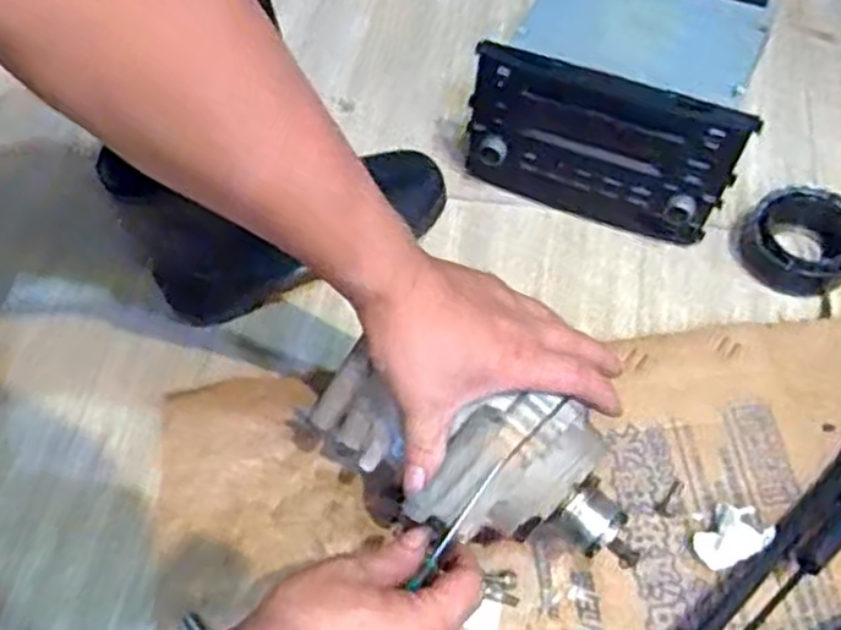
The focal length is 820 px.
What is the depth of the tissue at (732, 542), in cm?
54.1
